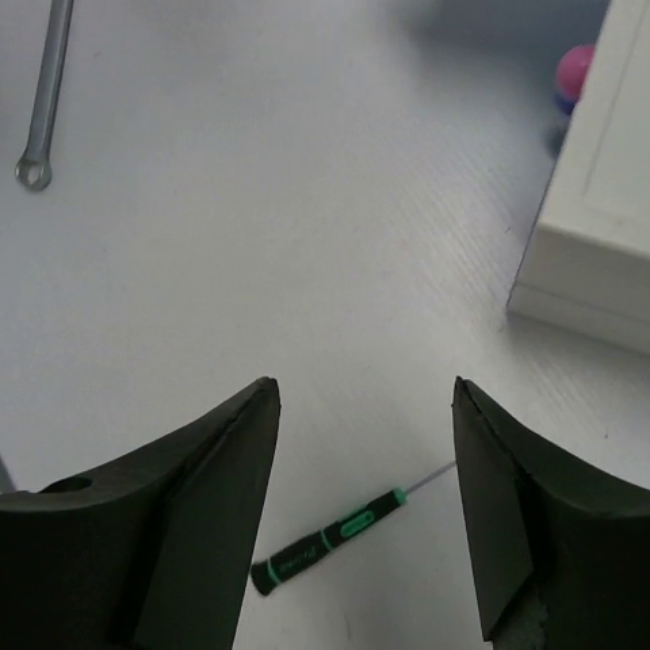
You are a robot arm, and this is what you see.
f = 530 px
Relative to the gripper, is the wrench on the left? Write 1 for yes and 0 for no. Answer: 1
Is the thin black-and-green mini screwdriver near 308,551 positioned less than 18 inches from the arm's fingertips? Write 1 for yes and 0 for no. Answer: 1
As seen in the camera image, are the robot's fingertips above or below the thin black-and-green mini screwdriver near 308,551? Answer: above
